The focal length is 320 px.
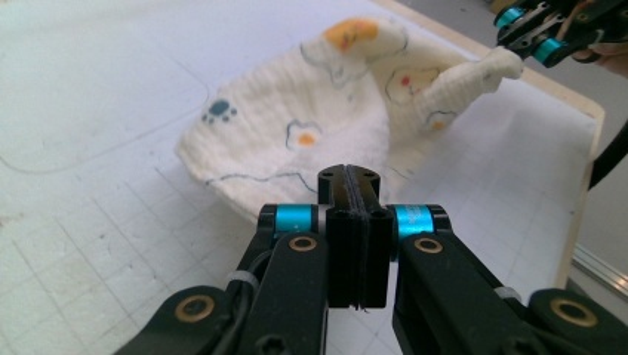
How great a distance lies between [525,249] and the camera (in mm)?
226

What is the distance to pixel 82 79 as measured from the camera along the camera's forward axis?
0.249 m

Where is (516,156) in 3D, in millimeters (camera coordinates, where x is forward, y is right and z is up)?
(300, 192, 19)

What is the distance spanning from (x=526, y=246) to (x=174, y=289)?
23.4 cm

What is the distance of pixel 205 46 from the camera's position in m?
0.314

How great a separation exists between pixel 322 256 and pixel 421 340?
0.088 feet

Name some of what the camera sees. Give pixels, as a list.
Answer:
- cloth [311,126]

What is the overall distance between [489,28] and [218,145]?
2892 mm

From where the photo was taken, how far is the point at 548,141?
0.331 m

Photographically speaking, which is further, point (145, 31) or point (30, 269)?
point (145, 31)

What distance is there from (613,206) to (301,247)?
1379mm

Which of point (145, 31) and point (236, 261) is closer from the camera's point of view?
point (236, 261)

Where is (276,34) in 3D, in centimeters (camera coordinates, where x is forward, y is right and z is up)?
(35.8, -4.1, 15.9)

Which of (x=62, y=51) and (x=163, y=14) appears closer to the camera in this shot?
(x=62, y=51)

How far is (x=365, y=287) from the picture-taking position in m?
0.079

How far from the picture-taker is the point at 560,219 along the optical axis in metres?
0.255

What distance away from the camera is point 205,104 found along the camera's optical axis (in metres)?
0.258

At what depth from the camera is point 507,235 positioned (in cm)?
23.1
